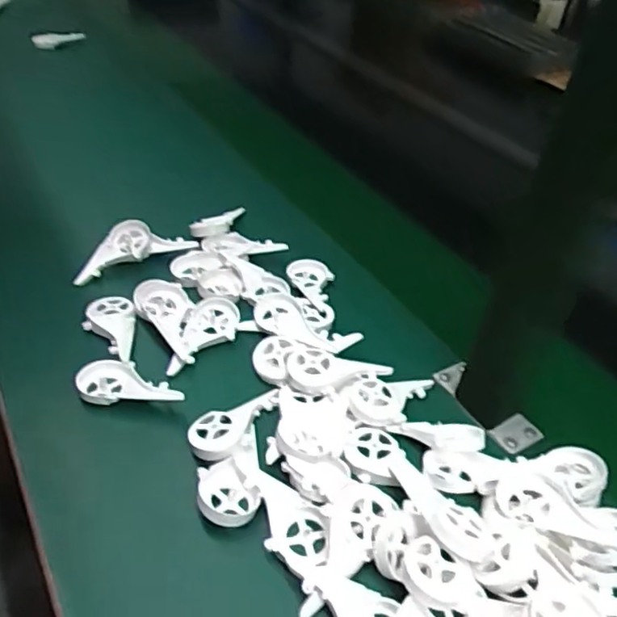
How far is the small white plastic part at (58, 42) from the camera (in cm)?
109.6
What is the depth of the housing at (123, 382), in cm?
50.6
